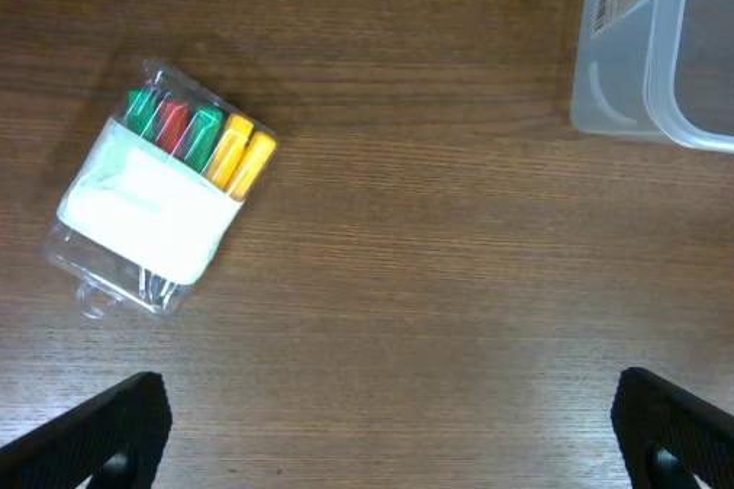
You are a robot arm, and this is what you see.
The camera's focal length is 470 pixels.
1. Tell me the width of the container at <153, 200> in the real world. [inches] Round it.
3 inches
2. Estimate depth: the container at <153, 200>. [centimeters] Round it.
22 centimeters
